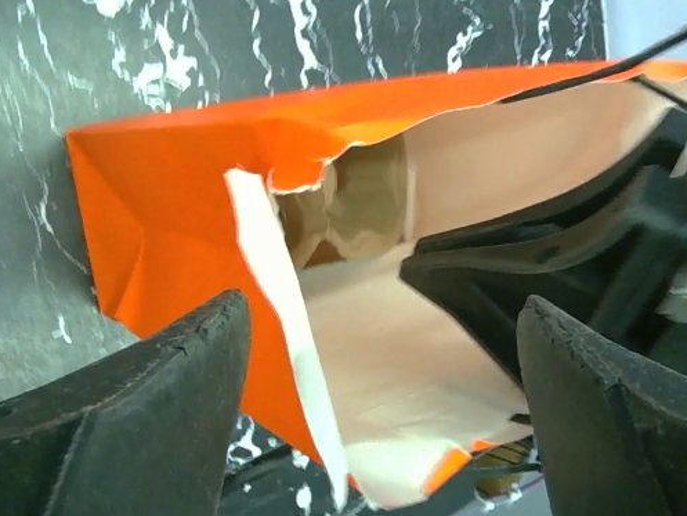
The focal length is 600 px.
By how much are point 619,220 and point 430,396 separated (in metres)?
0.11

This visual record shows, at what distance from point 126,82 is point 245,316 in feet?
0.89

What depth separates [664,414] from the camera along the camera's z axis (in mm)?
73

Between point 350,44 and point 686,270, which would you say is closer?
point 686,270

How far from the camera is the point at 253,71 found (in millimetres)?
413

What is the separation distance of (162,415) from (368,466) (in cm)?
10.5

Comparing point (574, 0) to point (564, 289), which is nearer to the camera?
point (564, 289)

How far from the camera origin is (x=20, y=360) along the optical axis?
0.35 m

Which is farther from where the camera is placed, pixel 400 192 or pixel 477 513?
pixel 477 513

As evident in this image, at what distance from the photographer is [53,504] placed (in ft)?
0.22

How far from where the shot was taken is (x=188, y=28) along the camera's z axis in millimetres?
385

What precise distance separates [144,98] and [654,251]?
318 millimetres

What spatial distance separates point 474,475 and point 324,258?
32.9 cm

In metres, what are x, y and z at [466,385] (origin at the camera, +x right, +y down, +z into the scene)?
(0.050, 0.051, 0.241)

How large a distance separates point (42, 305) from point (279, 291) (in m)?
0.25

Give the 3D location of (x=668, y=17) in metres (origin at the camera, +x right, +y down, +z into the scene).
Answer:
(0.361, -0.267, 0.624)

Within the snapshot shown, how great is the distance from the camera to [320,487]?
18.94 inches

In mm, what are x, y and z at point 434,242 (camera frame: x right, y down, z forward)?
(37, -6, 242)

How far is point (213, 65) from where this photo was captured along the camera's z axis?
39.7 centimetres

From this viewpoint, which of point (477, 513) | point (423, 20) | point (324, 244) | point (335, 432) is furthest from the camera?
point (477, 513)

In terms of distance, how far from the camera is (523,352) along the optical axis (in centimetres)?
14.2

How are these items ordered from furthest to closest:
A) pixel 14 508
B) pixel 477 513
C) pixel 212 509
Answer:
pixel 477 513 > pixel 212 509 > pixel 14 508

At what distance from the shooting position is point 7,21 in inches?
13.02
